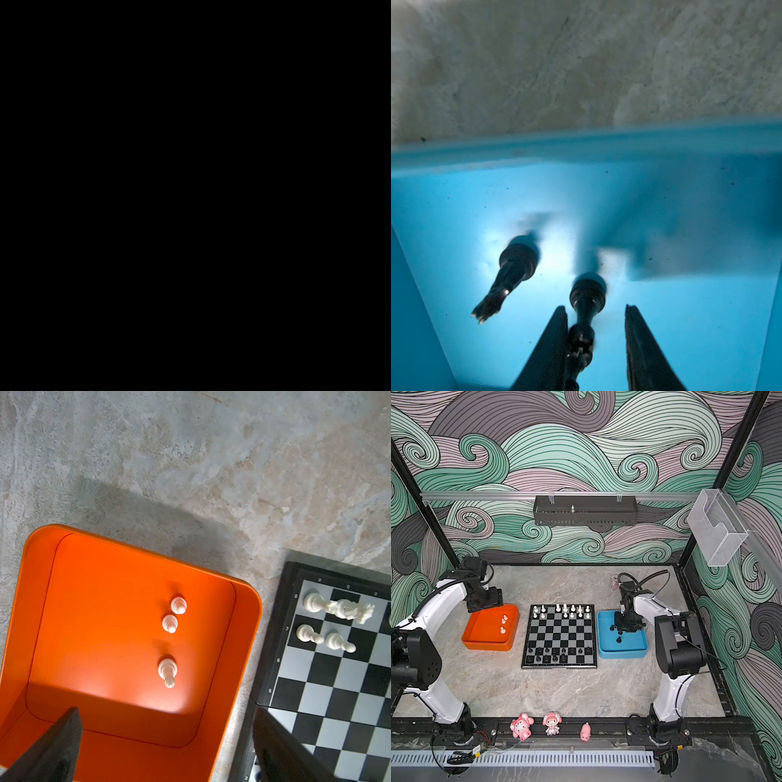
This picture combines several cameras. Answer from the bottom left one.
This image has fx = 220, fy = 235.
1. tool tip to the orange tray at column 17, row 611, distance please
about 136 millimeters
